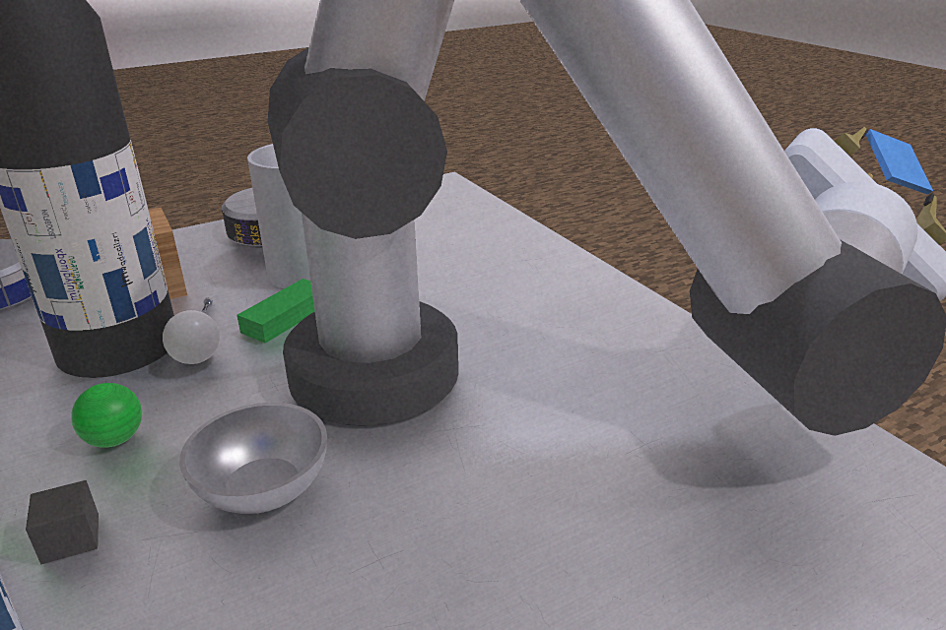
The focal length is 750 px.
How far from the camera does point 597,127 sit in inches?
131.59

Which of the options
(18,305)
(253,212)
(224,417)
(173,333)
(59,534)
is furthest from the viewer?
(253,212)

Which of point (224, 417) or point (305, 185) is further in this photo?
point (224, 417)

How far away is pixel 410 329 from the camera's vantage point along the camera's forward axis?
19.40 inches

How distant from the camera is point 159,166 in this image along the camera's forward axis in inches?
116.77

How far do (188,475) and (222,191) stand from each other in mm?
2496

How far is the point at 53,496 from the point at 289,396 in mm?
158

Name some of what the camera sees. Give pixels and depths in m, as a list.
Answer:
- block (62, 522): 0.384 m
- ball (191, 337): 0.529 m

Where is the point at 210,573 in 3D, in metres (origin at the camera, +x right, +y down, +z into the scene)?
(-0.134, 0.132, 0.385)

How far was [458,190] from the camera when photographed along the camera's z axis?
85.0 centimetres

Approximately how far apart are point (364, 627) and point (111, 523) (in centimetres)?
16.3

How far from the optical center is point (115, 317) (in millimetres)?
522

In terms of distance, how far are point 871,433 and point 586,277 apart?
265mm

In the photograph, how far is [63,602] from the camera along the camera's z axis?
37.1cm

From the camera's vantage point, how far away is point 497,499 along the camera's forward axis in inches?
16.84

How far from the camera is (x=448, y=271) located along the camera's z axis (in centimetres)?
67.6

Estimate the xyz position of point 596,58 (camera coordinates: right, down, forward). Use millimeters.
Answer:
(62, -128, 376)

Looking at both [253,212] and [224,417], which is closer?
[224,417]
